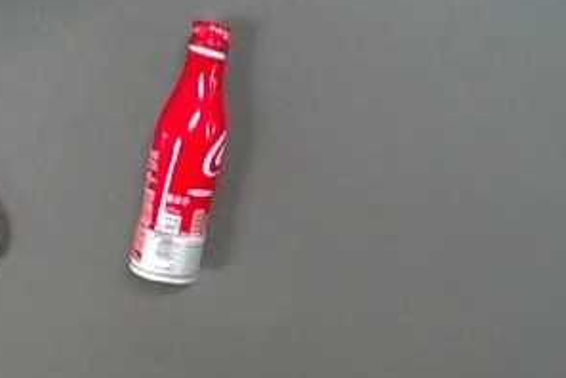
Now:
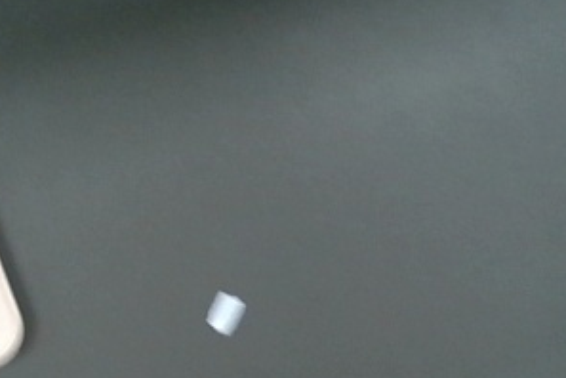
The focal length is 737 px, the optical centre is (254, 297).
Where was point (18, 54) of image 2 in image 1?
out of view
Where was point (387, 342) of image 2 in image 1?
[376, 177]
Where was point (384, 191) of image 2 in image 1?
[345, 10]
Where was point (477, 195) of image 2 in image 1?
out of view
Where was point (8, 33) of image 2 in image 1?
out of view
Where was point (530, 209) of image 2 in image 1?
out of view
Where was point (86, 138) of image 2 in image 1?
[15, 13]
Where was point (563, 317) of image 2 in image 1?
out of view
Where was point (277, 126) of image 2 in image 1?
out of view
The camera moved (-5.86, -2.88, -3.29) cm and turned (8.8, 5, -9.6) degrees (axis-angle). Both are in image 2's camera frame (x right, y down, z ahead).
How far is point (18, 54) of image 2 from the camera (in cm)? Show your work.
In image 1: out of view, so can't triangulate
Estimated depth ~ 56.3 cm
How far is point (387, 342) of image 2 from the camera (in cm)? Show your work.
In image 1: (376, 177)
Lens distortion: small
Without the rotation = (376, 177) rotated by (-8.8, -5, 9.6) degrees = (318, 308)
Disparity in x = 318 - 387 = -69 px
Pixels from centre = 318 - 254 = 64 px
Depth = (focal length * move right - pixels from centre * move ahead) / disparity = (737 * (-5.86) - 64 * (-3.29)) / (-69) = (-4318.82 - (-210.56)) / (-69) = -4108.26 / (-69) = 59.5 cm
